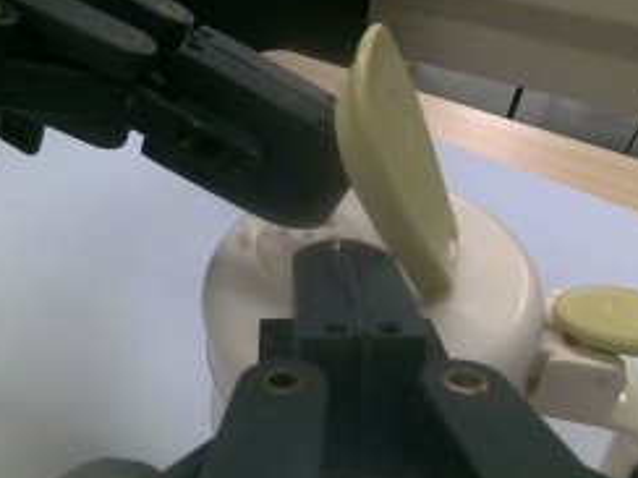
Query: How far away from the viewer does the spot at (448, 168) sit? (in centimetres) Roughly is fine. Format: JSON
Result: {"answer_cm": 38}
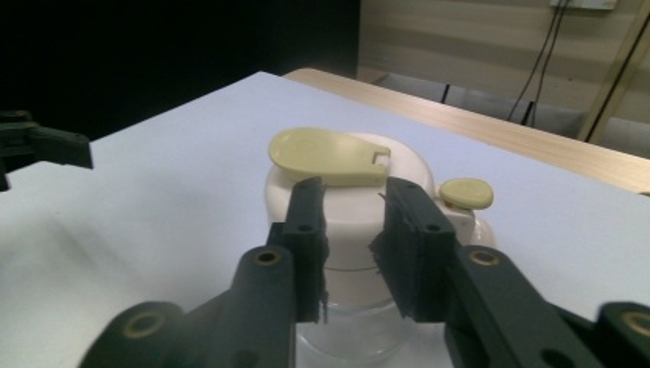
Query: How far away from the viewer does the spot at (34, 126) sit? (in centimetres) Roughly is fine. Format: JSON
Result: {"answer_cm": 23}
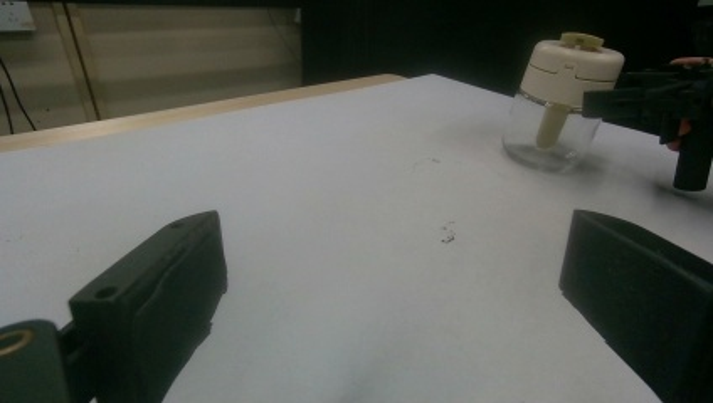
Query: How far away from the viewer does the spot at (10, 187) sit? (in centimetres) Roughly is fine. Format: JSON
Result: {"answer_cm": 26}
